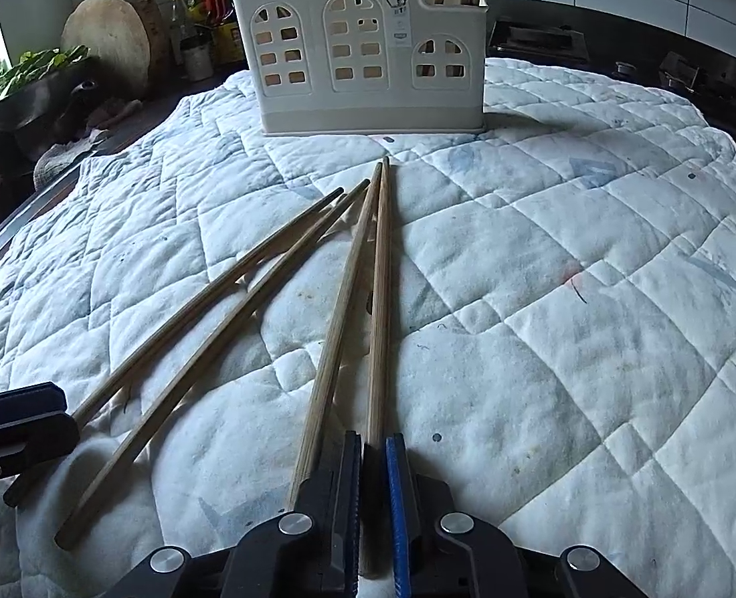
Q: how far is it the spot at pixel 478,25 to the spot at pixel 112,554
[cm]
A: The distance is about 35.5 cm.
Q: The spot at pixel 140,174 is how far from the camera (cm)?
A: It's 32.5 cm away.
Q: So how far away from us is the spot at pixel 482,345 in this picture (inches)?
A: Estimated at 5.9 in.
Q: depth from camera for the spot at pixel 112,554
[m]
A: It's about 0.098 m away.
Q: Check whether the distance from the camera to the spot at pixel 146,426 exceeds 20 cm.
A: nope
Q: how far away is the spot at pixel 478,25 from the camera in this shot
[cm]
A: Estimated at 24.2 cm.
